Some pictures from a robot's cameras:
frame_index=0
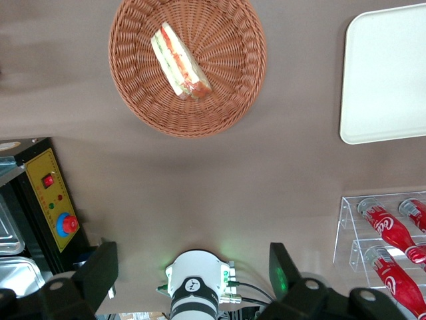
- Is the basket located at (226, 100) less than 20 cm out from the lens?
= nope
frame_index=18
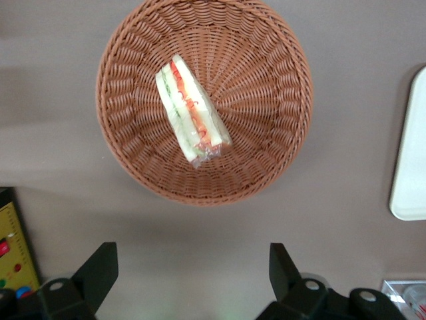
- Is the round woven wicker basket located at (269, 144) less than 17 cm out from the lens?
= nope
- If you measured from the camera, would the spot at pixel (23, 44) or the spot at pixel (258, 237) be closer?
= spot at pixel (23, 44)
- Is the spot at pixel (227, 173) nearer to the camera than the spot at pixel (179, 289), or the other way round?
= spot at pixel (227, 173)
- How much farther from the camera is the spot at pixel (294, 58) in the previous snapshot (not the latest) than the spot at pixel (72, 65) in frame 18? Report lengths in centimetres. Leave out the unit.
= 14.2
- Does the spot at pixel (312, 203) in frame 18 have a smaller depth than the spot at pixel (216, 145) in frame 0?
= yep
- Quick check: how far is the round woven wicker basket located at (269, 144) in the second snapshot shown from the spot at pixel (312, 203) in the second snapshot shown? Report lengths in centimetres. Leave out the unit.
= 14.6
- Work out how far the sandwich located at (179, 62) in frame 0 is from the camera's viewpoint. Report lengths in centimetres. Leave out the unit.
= 43.8
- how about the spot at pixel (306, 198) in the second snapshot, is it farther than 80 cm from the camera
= nope
